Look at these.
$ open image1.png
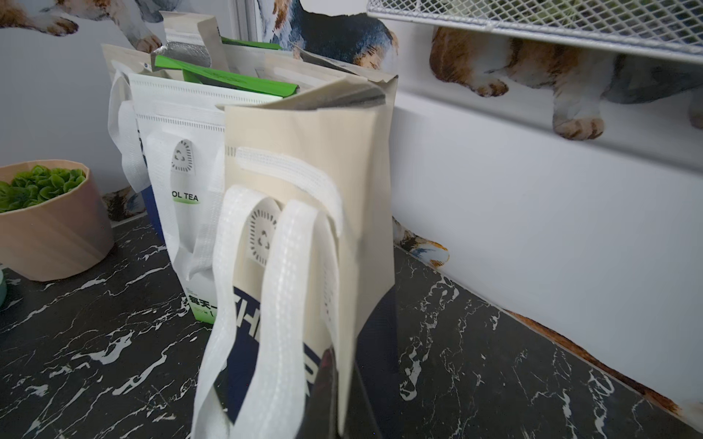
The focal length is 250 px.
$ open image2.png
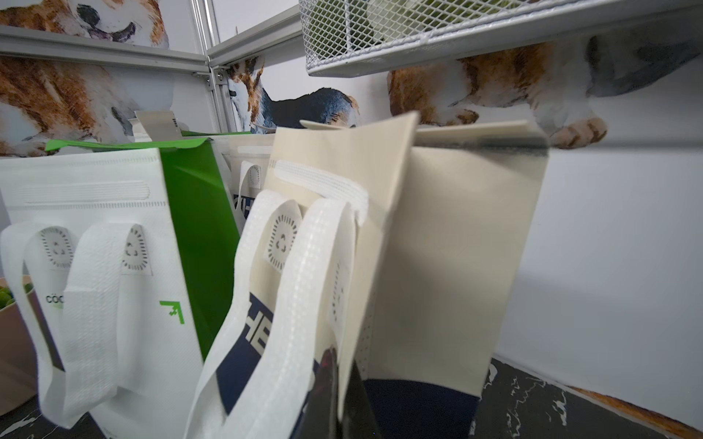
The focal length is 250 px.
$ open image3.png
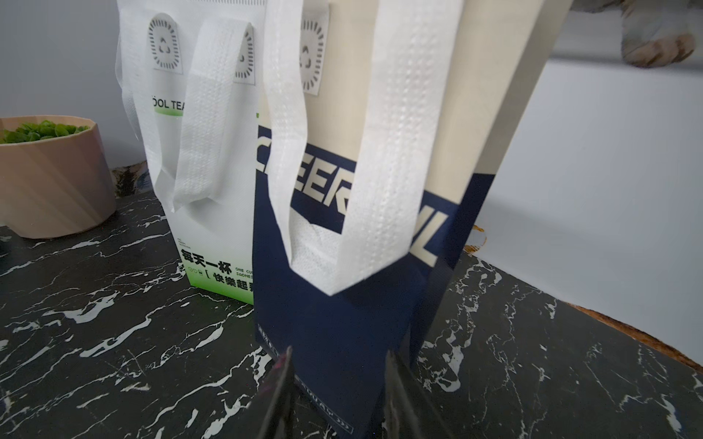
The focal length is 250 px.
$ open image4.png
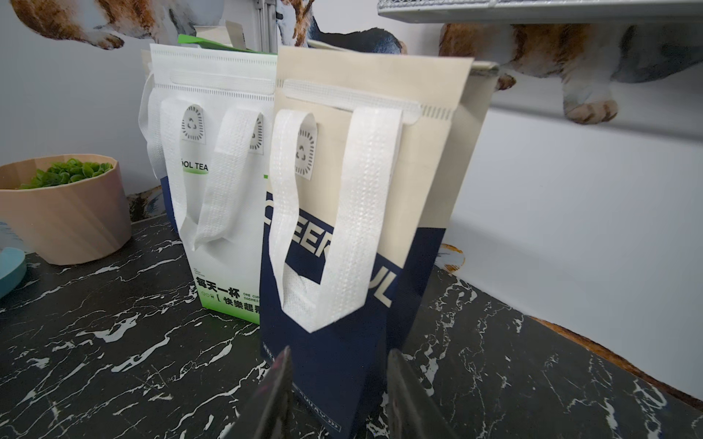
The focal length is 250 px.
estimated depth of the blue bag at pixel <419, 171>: 4.5 inches.
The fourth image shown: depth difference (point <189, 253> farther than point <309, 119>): 5.0 inches.
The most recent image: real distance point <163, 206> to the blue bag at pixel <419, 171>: 23.7 inches.
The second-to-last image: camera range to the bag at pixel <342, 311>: 5.0 inches.
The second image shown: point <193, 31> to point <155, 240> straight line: 22.1 inches.
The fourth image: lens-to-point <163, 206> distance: 21.2 inches.
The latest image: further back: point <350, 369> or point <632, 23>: Point <632, 23>.
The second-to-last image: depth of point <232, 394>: 7.7 inches.
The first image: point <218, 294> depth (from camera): 5.2 inches.
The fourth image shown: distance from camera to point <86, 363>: 9.9 inches.
